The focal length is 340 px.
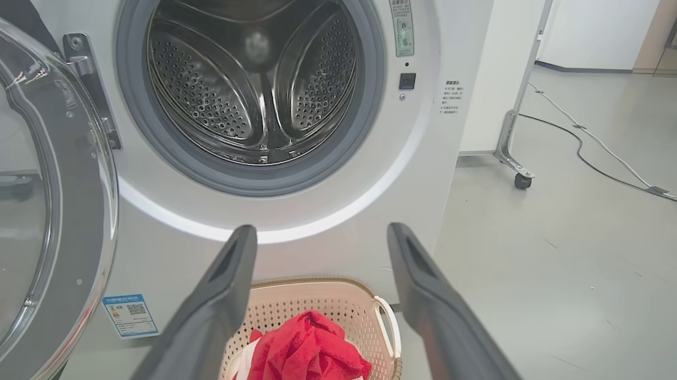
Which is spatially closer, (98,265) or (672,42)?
(98,265)

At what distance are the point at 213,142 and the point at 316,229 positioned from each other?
0.195 m

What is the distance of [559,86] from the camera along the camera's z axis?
2347mm

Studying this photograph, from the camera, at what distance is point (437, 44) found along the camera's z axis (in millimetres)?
402

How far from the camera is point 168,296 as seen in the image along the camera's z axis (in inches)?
20.49

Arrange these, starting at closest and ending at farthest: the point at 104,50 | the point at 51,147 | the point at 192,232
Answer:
the point at 51,147 < the point at 104,50 < the point at 192,232

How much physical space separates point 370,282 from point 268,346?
224mm

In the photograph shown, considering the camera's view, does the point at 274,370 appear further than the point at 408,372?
No

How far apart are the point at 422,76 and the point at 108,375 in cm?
64.5

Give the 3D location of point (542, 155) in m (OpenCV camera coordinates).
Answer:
(0.787, -0.135, 1.354)

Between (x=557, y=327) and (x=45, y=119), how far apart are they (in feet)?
2.663

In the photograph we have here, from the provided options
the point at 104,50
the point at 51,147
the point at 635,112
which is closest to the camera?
the point at 51,147

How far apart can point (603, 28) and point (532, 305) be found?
9.947 ft

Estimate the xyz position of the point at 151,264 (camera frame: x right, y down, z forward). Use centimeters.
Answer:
(-27.1, 10.9, 48.1)

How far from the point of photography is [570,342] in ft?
2.067

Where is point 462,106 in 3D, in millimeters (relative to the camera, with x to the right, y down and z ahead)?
(161, -109, 449)

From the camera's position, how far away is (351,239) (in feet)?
1.747

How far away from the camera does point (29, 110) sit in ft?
0.719

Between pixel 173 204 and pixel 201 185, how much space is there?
49 mm

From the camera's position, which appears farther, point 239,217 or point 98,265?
point 239,217

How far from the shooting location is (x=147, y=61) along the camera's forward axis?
360 millimetres

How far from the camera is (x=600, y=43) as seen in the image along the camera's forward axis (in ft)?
9.049

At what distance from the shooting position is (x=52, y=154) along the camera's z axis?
0.239 meters
